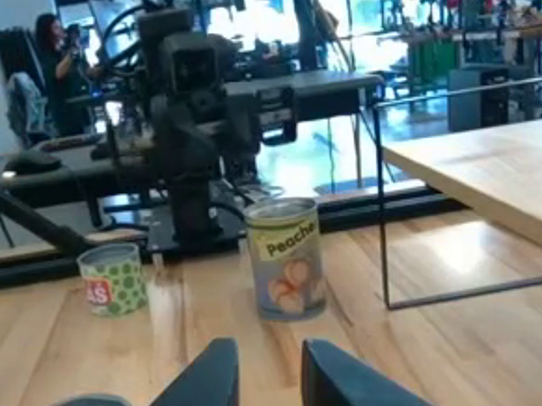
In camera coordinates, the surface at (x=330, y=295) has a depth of 59.0 cm.
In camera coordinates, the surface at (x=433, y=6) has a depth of 426.1 cm.
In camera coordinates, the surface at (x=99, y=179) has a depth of 111.6 cm.
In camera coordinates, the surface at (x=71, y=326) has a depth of 58.9 cm.
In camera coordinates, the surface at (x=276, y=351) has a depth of 49.4 cm.
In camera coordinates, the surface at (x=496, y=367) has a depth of 43.8 cm.
